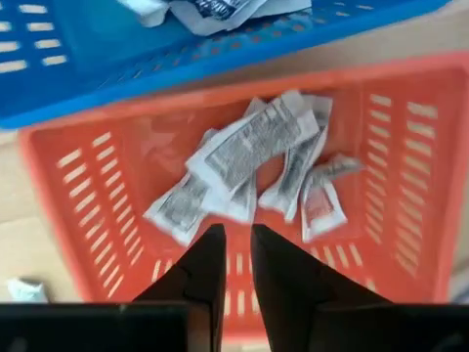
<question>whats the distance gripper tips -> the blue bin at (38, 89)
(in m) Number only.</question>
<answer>0.095</answer>
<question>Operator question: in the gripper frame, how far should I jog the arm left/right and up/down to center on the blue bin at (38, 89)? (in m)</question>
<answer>0.076 to the left; 0.046 up</answer>
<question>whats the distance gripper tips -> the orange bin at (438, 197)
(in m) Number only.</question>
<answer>0.074</answer>
